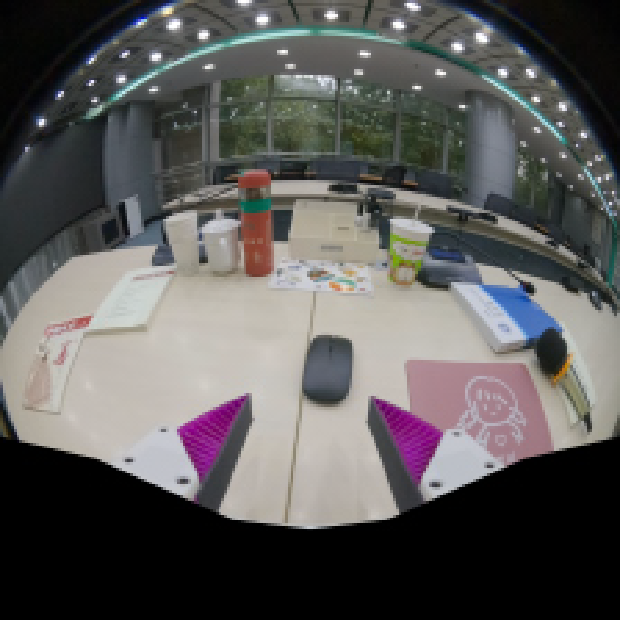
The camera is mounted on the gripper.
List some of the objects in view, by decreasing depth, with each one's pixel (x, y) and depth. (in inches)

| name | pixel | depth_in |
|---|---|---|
| beige box | [319, 231] | 23.2 |
| sticker sheet | [289, 275] | 20.5 |
| white paper cup | [186, 253] | 19.6 |
| white lidded mug | [220, 236] | 18.1 |
| white paper notepad | [137, 297] | 16.8 |
| white paper cup | [408, 236] | 16.5 |
| red thermos bottle | [253, 186] | 16.1 |
| blue and white box | [510, 319] | 14.4 |
| black computer mouse | [327, 366] | 11.4 |

